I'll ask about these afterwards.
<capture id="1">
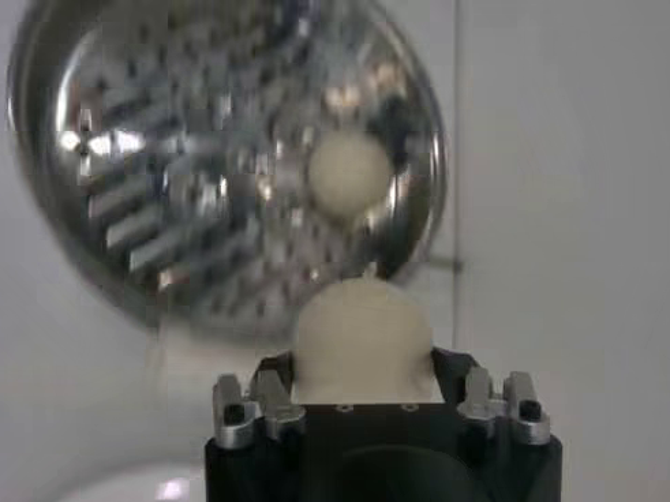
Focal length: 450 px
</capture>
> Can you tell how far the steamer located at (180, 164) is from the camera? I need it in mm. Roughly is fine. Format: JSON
{"answer_mm": 349}
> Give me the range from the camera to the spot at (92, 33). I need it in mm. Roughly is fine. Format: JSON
{"answer_mm": 331}
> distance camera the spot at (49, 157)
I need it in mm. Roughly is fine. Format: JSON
{"answer_mm": 309}
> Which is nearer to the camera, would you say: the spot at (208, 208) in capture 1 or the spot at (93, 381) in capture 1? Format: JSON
{"answer": "spot at (208, 208) in capture 1"}
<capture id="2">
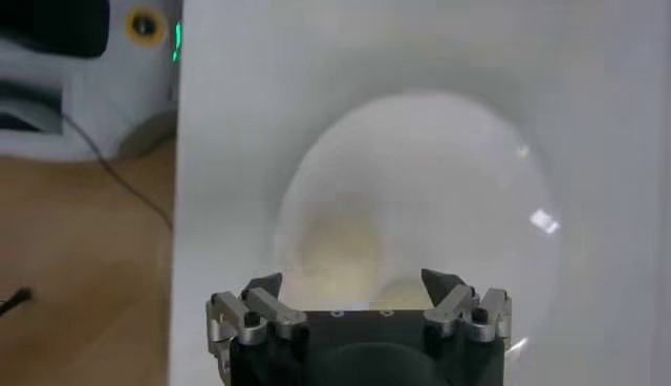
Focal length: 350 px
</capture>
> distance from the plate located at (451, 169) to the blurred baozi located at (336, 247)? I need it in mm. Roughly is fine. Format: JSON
{"answer_mm": 148}
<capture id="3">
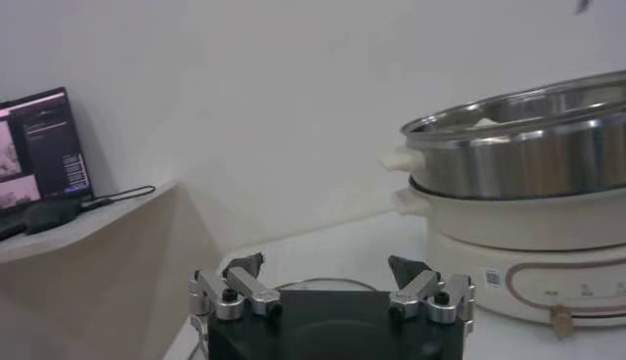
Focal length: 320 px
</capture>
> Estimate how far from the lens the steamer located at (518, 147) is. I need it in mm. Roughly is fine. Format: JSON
{"answer_mm": 291}
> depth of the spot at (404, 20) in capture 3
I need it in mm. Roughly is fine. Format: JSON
{"answer_mm": 673}
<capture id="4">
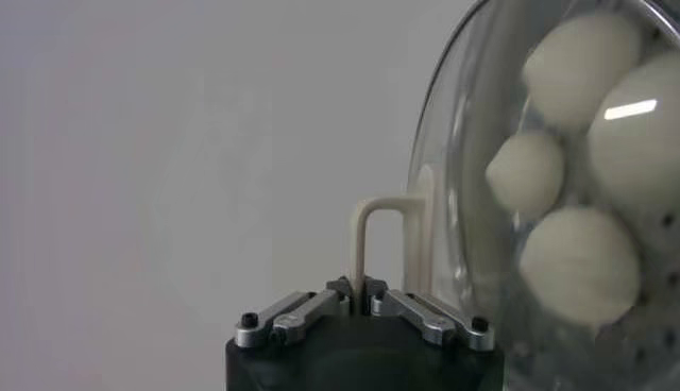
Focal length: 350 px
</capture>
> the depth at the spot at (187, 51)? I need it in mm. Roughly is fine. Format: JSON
{"answer_mm": 553}
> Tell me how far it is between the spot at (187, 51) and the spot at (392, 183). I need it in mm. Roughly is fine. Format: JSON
{"answer_mm": 389}
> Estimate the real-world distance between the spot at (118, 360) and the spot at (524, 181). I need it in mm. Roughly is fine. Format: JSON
{"answer_mm": 654}
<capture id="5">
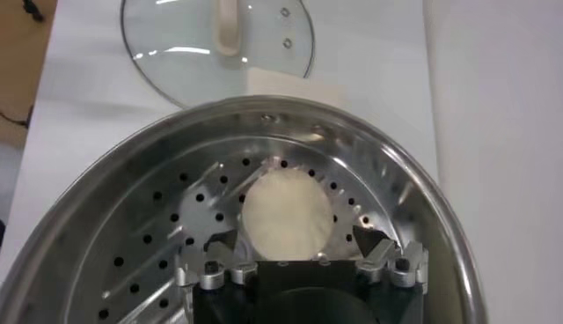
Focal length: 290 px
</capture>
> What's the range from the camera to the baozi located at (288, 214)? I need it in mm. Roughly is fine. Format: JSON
{"answer_mm": 221}
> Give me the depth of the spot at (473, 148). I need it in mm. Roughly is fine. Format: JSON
{"answer_mm": 447}
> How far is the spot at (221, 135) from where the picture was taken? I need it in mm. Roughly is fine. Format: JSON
{"answer_mm": 247}
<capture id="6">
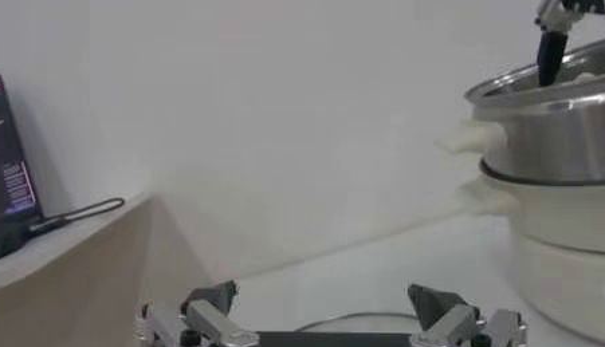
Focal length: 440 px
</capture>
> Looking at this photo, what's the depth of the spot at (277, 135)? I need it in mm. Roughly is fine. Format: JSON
{"answer_mm": 737}
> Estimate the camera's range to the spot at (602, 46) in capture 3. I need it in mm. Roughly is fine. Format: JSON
{"answer_mm": 669}
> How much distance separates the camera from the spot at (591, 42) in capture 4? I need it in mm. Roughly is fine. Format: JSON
{"answer_mm": 220}
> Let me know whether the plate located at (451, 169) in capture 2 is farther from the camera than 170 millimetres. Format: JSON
{"answer": true}
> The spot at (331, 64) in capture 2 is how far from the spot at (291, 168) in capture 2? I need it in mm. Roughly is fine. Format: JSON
{"answer_mm": 112}
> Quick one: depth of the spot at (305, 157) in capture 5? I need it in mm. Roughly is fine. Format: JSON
{"answer_mm": 270}
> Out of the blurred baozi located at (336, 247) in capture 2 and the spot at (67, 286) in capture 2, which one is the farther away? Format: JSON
{"answer": "spot at (67, 286) in capture 2"}
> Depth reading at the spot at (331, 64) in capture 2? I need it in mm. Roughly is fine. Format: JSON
{"answer_mm": 346}
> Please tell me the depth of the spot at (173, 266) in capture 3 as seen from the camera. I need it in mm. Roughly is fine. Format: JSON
{"answer_mm": 813}
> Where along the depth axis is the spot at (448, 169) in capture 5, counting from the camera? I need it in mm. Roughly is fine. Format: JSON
{"answer_mm": 486}
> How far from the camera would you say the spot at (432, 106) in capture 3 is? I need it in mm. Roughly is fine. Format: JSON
{"answer_mm": 708}
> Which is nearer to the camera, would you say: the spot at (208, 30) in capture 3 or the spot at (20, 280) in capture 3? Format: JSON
{"answer": "spot at (208, 30) in capture 3"}
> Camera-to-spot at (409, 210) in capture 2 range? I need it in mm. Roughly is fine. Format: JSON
{"answer_mm": 361}
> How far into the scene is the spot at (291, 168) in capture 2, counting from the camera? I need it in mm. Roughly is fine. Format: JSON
{"answer_mm": 339}
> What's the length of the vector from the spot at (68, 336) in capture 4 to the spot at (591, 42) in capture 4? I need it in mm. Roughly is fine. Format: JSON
{"answer_mm": 774}
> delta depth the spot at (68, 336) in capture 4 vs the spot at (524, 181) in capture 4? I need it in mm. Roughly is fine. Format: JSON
{"answer_mm": 293}
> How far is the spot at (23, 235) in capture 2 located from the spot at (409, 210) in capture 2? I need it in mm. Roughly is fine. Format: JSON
{"answer_mm": 1094}
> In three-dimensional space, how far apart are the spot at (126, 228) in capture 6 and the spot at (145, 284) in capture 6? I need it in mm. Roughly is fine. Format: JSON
{"answer_mm": 111}
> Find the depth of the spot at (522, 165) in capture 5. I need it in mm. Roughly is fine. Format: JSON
{"answer_mm": 391}
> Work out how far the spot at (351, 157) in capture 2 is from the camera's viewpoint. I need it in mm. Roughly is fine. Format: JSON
{"answer_mm": 335}
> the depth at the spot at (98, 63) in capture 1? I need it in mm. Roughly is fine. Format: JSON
{"answer_mm": 338}
